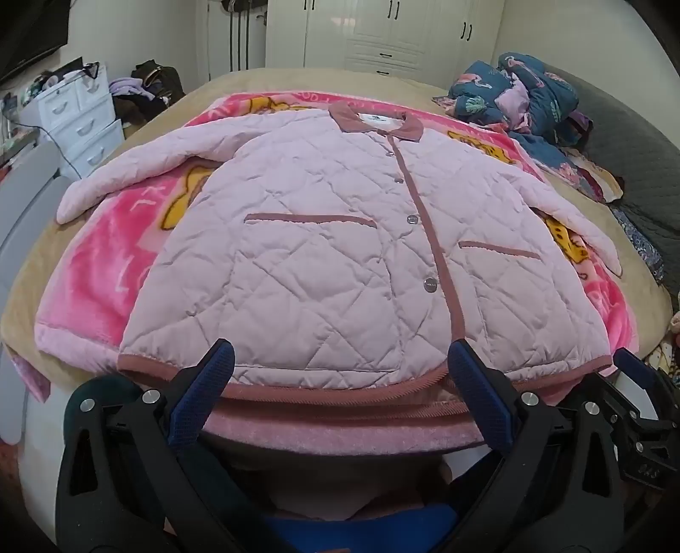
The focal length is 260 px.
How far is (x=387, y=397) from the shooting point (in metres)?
0.18

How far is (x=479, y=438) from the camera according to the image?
200mm

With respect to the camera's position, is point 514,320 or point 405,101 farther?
point 405,101

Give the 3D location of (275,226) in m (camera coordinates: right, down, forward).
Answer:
(-0.066, -0.047, 0.265)

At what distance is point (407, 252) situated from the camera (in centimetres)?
26.7

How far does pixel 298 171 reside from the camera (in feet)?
1.17

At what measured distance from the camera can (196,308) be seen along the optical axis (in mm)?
204

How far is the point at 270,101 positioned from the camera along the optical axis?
0.62 meters

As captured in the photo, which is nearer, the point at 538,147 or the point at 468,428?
the point at 468,428

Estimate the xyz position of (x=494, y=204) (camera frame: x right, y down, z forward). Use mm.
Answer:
(258, -110, 371)

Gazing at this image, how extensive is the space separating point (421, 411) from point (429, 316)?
8.5 cm

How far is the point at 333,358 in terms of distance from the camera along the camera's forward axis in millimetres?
193

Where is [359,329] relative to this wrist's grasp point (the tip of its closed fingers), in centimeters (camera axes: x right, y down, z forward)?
(1.7, 1.1, 7.5)

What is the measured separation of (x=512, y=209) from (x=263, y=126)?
0.49 metres

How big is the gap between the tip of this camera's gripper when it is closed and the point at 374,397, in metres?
0.09

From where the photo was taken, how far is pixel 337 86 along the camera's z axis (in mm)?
958

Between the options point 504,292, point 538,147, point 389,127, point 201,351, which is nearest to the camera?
point 201,351

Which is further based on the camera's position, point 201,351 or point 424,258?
point 424,258

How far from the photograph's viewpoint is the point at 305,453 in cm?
18.0

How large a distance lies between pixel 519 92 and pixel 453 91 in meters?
0.34

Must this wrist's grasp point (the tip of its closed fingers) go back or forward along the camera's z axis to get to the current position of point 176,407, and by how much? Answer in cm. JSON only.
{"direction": "back", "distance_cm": 6.9}

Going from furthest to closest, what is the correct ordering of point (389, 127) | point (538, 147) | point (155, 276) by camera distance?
point (538, 147), point (389, 127), point (155, 276)

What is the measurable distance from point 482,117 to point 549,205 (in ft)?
2.13

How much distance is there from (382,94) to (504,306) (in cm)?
111.4

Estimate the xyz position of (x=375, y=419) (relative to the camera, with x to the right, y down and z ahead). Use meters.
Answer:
(0.031, 0.127, 0.197)

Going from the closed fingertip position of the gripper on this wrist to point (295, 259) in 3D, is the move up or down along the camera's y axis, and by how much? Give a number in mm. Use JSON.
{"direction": "up", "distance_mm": 46}

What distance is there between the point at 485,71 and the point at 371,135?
3.316 feet
